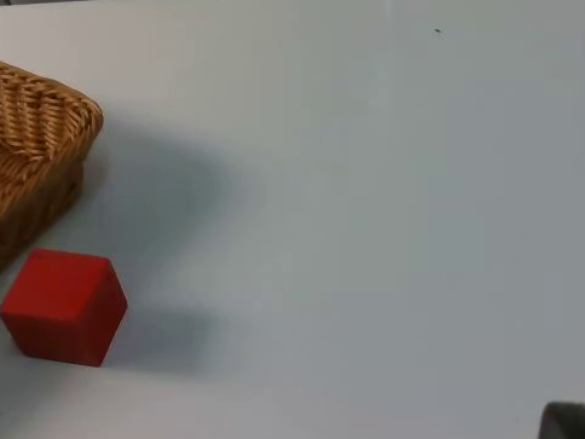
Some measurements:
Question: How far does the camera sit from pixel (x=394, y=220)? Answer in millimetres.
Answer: 518 mm

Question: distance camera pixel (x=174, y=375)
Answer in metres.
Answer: 0.443 m

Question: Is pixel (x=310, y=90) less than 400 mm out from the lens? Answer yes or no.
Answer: no

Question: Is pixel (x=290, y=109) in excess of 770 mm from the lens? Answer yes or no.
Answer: no

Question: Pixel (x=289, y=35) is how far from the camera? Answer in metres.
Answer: 0.680 m

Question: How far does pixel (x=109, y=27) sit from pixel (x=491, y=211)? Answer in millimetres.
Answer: 401 mm

